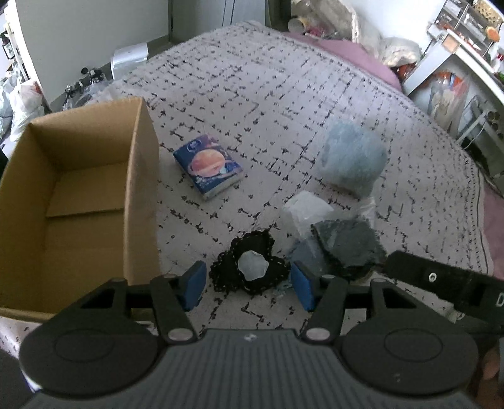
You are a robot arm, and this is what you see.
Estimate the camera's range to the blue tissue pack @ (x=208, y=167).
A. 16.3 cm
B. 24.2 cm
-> B
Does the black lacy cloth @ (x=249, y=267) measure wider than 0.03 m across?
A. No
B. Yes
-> B
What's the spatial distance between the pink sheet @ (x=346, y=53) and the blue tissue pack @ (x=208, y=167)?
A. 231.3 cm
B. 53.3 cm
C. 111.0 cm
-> B
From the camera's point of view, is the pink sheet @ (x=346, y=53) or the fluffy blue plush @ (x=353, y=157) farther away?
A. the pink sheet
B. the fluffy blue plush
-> A
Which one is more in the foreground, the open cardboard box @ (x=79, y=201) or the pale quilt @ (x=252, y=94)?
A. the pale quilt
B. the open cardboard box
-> B
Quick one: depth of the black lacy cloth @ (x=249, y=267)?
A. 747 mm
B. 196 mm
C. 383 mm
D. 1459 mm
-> B
